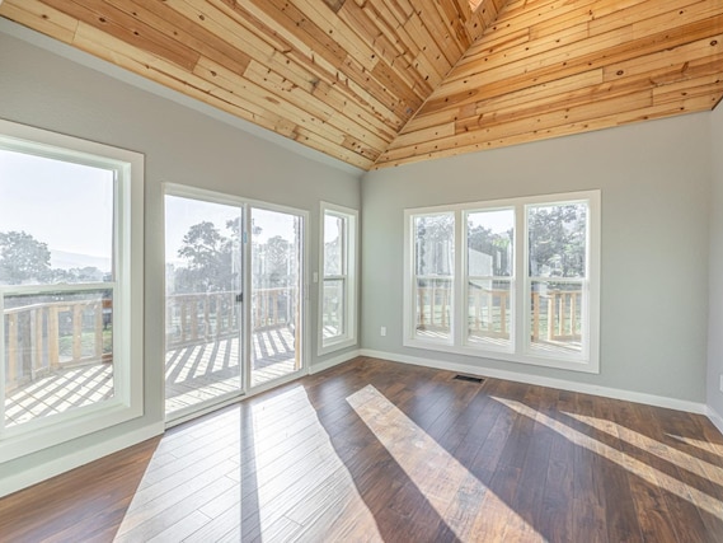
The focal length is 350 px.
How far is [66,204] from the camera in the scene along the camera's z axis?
7.86 feet

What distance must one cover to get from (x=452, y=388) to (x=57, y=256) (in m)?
3.66

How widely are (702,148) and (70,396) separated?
18.2 ft

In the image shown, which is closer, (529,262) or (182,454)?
(182,454)

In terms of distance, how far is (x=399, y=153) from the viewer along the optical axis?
4778 millimetres

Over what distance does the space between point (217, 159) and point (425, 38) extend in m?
2.40

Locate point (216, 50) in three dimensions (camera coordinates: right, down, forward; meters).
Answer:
(-1.11, -1.69, 2.66)

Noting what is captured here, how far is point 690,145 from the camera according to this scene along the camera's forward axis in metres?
3.16

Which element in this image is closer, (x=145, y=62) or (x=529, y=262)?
(x=145, y=62)

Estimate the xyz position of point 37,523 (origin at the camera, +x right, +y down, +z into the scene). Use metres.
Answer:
(-1.70, 1.32, 1.84)

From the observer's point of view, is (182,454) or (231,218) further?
(231,218)

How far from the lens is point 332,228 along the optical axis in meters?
4.89

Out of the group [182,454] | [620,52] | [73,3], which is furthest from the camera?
[620,52]

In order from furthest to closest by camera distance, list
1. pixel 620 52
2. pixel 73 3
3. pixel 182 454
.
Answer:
1. pixel 620 52
2. pixel 182 454
3. pixel 73 3

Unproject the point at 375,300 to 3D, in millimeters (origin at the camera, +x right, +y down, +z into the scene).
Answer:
(209, 433, 5119)

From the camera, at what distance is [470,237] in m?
4.45

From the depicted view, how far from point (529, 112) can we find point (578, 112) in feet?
1.57

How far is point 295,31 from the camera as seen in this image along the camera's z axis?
2.78 metres

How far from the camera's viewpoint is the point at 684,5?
300 cm

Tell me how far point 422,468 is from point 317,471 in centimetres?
70

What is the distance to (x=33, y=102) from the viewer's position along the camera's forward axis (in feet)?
7.04

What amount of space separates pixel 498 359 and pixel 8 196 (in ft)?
15.0

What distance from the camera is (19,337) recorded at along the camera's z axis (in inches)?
86.1
